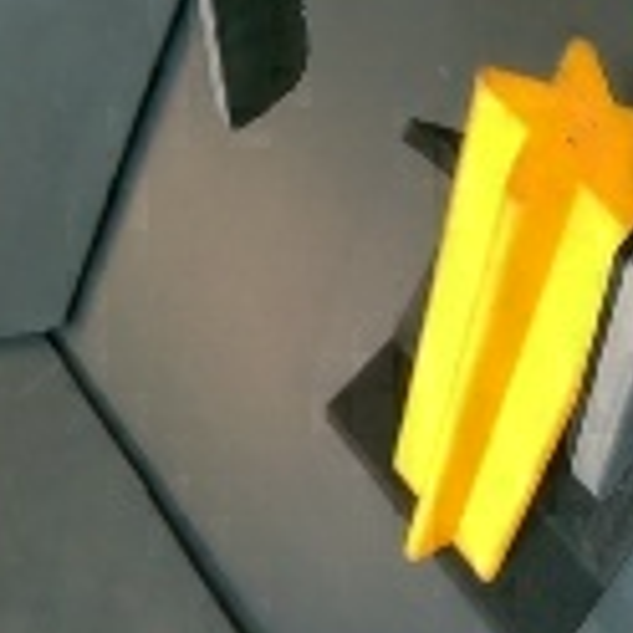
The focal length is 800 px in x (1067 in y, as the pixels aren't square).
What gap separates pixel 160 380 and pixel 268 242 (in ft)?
0.31

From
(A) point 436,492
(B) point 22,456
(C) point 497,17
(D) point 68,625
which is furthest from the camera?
(B) point 22,456

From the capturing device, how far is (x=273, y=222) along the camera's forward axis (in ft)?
1.29

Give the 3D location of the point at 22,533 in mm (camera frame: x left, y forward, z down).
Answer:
(158, 437, 89)

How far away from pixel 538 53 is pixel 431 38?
4.8 cm

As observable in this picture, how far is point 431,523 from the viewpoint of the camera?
0.29 meters

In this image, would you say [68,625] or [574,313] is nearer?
[574,313]

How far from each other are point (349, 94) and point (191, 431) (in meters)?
0.16

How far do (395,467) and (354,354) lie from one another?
0.195ft

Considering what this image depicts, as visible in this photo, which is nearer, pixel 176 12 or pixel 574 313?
pixel 574 313

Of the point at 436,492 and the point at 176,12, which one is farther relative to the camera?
the point at 176,12

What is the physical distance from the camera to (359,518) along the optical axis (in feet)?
1.22

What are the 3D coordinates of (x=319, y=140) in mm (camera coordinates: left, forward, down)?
(-2, 376, -61)

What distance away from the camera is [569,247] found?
0.20m

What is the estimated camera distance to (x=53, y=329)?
1.610ft

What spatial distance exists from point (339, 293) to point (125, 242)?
5.57 inches

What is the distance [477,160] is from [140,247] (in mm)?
270

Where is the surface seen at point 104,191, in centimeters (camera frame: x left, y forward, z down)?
(11.4, 44.5, -5.0)

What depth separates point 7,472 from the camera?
17.84 inches

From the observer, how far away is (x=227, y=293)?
411 millimetres

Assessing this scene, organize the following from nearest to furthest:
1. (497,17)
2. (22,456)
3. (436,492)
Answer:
(436,492)
(497,17)
(22,456)

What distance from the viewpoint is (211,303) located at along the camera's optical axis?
1.372ft

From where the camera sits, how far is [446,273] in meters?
0.24
